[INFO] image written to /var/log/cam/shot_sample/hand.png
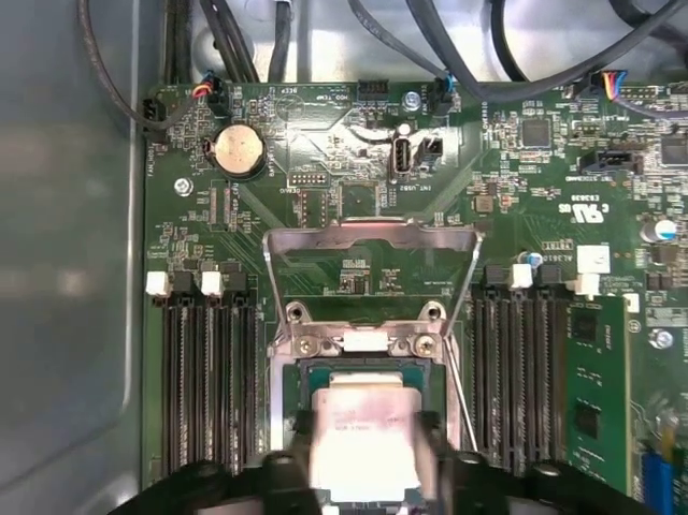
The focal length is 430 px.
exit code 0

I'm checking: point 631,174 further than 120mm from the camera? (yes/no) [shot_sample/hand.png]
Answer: Yes
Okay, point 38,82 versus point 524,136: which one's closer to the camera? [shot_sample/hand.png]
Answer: Point 38,82
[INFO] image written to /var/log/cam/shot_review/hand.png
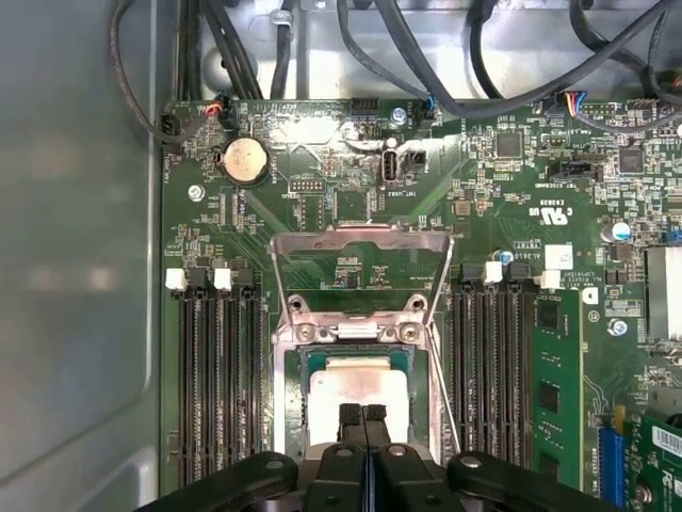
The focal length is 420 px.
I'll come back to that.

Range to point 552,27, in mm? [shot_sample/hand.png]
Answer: 191mm
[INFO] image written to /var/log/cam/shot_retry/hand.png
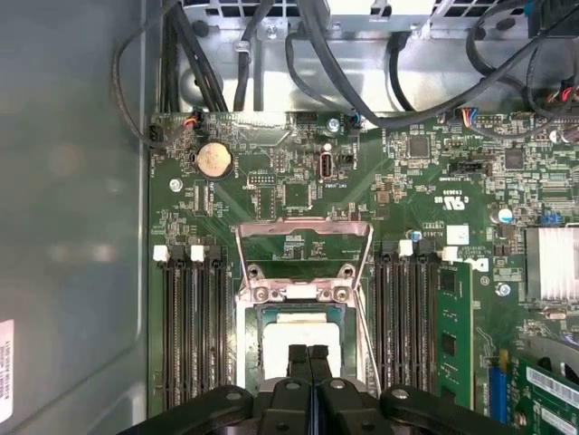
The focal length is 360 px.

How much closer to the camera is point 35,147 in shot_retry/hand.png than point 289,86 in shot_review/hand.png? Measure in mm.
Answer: 97mm
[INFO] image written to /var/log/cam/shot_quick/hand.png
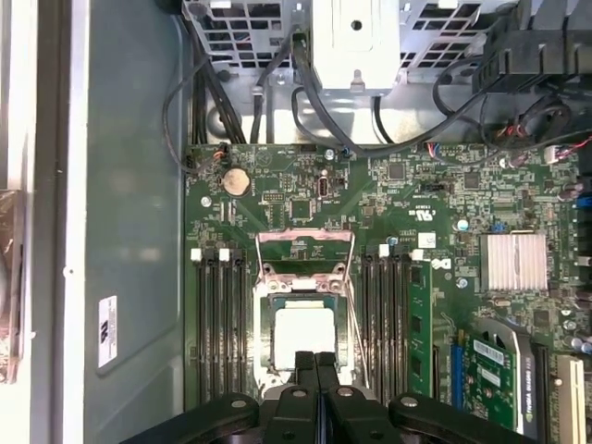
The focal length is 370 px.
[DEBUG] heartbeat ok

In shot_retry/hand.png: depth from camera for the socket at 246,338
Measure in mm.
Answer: 209mm
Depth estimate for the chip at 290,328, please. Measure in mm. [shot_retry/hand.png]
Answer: 203mm
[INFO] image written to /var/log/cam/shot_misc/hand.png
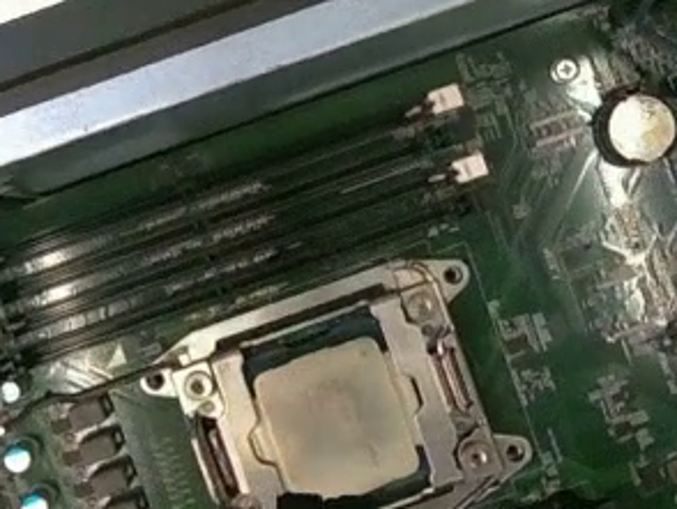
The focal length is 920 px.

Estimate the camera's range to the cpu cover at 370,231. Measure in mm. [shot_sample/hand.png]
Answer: 171mm
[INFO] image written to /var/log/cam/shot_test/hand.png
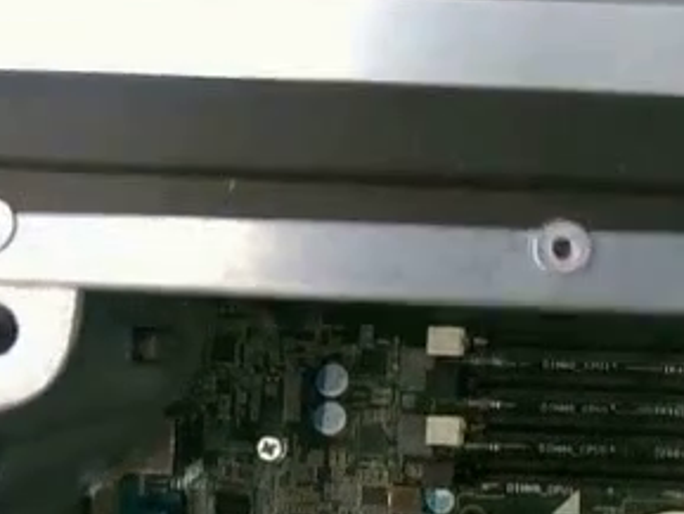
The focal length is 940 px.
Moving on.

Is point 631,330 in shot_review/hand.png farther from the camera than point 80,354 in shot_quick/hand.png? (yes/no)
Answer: Yes
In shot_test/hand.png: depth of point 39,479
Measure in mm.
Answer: 132mm
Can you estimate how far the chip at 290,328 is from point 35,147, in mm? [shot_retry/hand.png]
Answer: 148mm
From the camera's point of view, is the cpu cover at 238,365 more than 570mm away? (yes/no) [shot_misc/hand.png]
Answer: No
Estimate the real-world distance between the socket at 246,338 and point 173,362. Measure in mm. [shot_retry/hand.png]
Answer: 45mm
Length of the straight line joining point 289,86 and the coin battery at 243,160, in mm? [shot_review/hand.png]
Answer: 51mm
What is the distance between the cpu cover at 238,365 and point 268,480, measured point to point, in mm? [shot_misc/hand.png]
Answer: 34mm
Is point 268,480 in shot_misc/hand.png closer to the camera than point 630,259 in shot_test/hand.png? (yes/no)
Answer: No
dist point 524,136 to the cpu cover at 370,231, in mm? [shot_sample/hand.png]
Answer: 76mm
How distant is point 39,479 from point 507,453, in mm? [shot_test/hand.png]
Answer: 122mm
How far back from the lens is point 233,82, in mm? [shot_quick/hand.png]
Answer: 300mm
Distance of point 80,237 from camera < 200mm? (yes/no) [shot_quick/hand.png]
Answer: Yes
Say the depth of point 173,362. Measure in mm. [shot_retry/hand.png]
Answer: 209mm
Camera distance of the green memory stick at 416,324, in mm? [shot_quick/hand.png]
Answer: 259mm
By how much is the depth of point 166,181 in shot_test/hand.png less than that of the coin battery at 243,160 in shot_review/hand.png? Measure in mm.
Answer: 109mm
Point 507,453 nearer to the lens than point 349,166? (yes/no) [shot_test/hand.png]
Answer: No
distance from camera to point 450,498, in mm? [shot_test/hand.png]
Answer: 215mm
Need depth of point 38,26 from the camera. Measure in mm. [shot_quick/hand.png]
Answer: 133mm
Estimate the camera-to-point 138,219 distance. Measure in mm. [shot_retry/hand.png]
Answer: 206mm
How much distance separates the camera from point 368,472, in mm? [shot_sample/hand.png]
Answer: 158mm
